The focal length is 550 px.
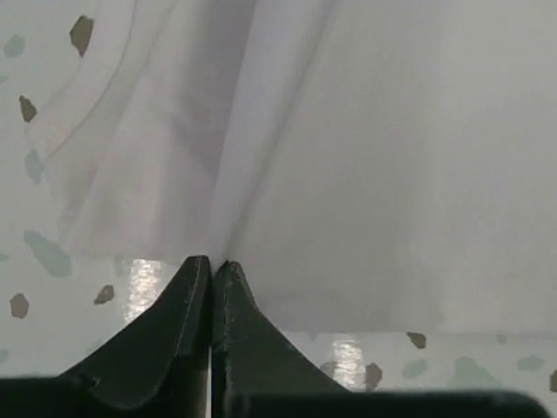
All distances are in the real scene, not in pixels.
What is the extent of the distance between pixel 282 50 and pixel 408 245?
9.2 centimetres

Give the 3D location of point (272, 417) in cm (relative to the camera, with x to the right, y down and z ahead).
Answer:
(0.0, 1.2, 3.3)

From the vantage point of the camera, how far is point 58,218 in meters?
0.216

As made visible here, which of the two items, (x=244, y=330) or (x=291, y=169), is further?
(x=291, y=169)

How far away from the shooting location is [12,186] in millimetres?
212

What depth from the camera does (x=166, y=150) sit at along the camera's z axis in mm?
212

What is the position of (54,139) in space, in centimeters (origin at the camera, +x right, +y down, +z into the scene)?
(-8.8, -2.7, 21.0)

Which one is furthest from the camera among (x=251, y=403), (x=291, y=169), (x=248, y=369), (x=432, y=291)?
(x=432, y=291)

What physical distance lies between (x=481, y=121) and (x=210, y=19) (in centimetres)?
11.1

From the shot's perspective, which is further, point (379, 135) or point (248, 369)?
point (379, 135)

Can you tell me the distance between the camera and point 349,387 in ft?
0.784

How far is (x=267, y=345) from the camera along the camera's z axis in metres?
0.090

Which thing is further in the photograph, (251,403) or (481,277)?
(481,277)

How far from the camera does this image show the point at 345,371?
23.8 cm

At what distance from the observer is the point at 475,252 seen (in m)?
0.229

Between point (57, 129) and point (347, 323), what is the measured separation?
0.459 ft

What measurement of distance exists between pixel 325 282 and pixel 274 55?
0.091m

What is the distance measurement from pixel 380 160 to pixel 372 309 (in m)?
0.061

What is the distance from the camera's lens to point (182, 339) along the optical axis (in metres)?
0.091

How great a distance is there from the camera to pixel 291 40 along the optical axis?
0.199m

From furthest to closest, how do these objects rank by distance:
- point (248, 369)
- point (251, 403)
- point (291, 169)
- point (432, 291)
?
1. point (432, 291)
2. point (291, 169)
3. point (248, 369)
4. point (251, 403)

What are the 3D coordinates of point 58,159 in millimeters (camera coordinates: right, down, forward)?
(-87, -19, 212)

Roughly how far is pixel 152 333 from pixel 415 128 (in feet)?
0.494
